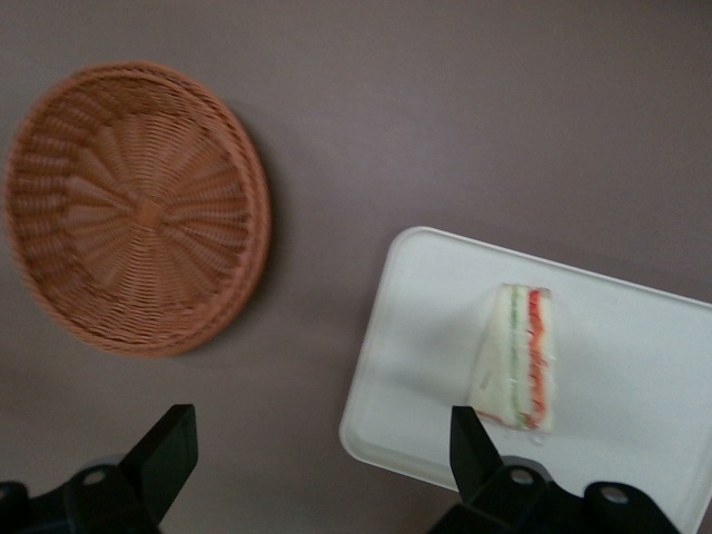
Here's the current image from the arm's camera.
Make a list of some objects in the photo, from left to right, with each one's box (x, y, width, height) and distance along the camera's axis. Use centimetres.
brown wicker basket: [6, 62, 264, 294], 46.9 cm
white plastic tray: [340, 227, 372, 306], 43.8 cm
wrapped sandwich: [468, 285, 87, 147], 37.7 cm

